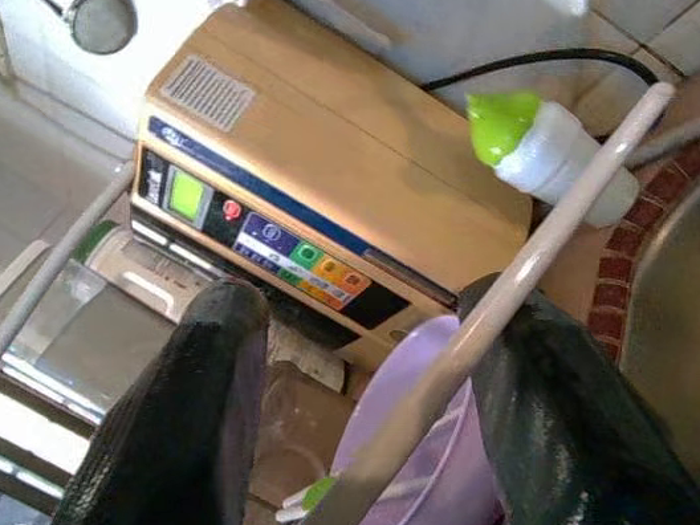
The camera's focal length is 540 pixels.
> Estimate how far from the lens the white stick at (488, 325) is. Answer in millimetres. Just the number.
81
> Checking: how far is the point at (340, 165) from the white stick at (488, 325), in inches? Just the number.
10.4
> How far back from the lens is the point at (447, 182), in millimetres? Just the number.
362
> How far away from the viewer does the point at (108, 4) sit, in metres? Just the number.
0.478
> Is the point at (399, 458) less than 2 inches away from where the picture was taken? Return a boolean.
false
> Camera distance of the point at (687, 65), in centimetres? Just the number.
33.3
